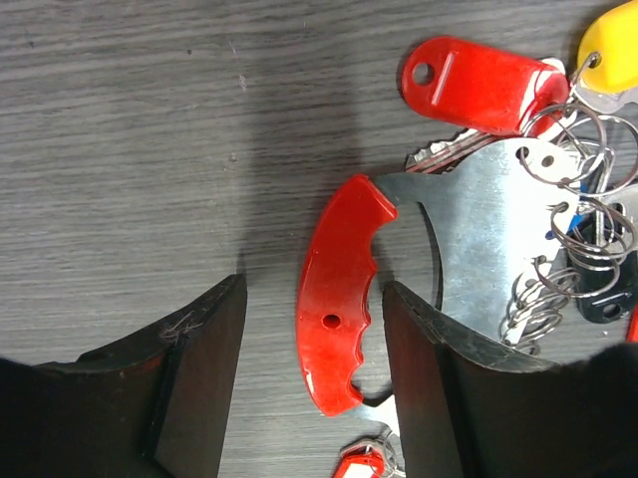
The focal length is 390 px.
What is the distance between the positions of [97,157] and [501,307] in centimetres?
15.6

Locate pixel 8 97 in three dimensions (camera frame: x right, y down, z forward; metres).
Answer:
(-0.097, -0.045, 0.120)

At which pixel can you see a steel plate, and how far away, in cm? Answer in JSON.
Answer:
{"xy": [488, 229], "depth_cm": 13.4}

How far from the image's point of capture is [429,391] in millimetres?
86

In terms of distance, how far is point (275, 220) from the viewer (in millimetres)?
138

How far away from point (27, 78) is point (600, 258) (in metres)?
0.197

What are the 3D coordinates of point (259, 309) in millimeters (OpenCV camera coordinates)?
(-24, 28, 158)

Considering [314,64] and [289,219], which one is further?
[289,219]

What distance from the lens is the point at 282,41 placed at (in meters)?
0.110

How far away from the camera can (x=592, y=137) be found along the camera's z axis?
120 millimetres

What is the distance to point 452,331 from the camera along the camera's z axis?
0.092m

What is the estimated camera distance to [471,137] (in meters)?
0.120

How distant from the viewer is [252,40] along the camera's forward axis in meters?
0.110

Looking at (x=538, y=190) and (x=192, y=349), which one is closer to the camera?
(x=192, y=349)

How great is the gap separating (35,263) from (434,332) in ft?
0.495

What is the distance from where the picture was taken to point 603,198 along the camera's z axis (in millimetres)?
128

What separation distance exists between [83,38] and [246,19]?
4.8 centimetres
